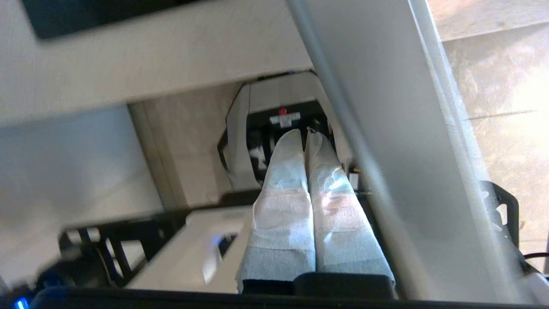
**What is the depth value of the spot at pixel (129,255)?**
0.57 m

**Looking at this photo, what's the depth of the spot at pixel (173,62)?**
0.36 m

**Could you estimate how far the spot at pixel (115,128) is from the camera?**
1.24 m

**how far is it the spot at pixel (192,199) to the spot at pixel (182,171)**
0.18 m

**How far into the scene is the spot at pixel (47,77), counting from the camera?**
0.40 m

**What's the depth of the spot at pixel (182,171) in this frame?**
1.43 m

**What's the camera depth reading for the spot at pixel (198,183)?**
1.45 m

